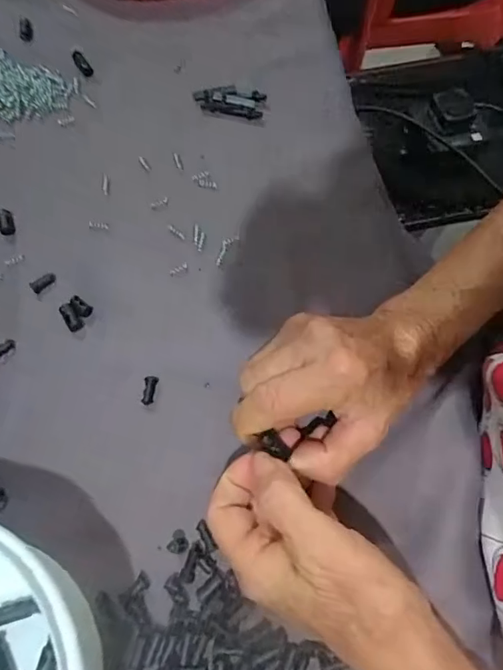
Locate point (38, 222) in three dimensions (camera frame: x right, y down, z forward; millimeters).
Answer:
(-154, -81, 365)

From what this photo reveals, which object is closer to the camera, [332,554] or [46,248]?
[332,554]

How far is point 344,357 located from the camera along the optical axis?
0.243m

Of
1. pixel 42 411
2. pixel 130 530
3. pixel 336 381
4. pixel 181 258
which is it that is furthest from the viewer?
pixel 181 258

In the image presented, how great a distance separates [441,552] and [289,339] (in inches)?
5.59

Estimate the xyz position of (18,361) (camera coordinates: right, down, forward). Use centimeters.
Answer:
(-15.0, 1.7, 32.6)

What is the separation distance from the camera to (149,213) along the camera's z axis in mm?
368

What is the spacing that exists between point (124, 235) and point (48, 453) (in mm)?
157

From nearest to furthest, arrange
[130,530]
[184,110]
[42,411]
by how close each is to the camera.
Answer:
[130,530] < [42,411] < [184,110]

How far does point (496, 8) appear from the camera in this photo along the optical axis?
723mm

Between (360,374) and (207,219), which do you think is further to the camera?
(207,219)

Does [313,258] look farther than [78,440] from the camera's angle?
Yes

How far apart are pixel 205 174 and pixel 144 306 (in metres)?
0.114

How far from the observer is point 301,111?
41.9cm

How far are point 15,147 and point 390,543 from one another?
1.267 ft

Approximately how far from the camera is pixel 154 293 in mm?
343

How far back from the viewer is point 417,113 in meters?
0.561

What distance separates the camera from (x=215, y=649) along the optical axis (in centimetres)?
25.7

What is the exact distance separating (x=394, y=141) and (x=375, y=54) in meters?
0.264

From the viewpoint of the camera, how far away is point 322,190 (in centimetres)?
37.9

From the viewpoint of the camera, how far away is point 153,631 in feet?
0.859

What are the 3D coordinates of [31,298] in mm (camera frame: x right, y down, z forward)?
(-148, -24, 340)
